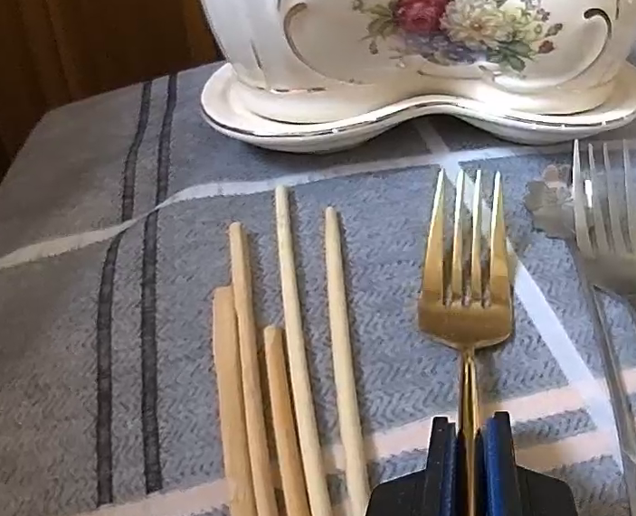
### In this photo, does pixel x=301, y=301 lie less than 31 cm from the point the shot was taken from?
yes

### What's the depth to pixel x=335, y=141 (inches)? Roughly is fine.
8 in

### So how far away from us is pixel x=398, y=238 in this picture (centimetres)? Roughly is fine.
18 cm

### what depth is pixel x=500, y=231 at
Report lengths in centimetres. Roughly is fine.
17 cm

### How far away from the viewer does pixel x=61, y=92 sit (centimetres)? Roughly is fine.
45 cm

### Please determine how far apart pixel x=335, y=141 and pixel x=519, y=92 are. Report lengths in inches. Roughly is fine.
3 in

